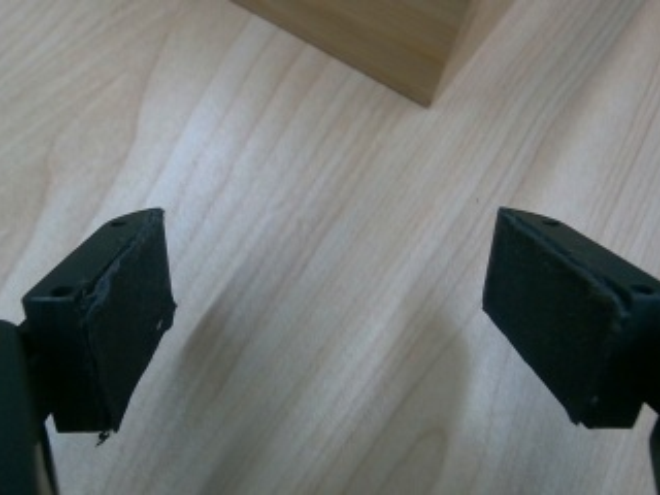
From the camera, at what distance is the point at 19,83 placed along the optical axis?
5.36 inches

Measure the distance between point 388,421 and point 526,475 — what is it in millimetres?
32

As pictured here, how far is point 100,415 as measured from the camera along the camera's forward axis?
68 mm

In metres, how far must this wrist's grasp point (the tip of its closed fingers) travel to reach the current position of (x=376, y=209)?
0.023

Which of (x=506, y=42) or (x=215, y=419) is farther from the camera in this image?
(x=506, y=42)

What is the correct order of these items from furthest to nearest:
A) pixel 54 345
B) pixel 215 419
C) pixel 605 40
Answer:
pixel 605 40
pixel 215 419
pixel 54 345

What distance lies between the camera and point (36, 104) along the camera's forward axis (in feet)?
0.438

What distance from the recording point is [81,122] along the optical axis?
0.132m

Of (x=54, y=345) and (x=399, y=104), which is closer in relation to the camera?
(x=54, y=345)

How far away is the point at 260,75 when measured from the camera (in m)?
0.144

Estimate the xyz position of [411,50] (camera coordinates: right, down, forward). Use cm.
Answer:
(2.3, -5.6, 12.8)

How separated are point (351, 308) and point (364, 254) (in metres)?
0.015

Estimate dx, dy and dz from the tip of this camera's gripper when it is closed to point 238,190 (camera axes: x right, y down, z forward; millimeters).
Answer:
(-28, -18, 15)

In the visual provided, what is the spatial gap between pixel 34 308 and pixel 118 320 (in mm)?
14

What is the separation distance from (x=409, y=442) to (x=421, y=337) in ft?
0.082

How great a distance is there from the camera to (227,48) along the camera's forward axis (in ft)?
0.483

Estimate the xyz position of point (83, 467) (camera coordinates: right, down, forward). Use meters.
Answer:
(-0.056, 0.050, 0.097)

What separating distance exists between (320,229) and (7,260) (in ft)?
0.278

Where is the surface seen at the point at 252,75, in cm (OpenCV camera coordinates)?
(-2.5, -5.6, 14.3)

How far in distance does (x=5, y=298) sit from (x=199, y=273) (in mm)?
50

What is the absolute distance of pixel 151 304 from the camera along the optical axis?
8.7cm

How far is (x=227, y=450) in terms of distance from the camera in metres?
0.100

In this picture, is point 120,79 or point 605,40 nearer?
point 120,79

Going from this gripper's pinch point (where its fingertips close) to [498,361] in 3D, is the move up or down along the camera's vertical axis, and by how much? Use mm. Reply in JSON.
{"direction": "down", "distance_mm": 26}

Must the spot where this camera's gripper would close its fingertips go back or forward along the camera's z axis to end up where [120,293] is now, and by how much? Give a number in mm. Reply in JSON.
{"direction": "back", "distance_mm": 38}

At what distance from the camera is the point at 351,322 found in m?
0.114

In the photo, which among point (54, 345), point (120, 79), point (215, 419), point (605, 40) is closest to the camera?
point (54, 345)
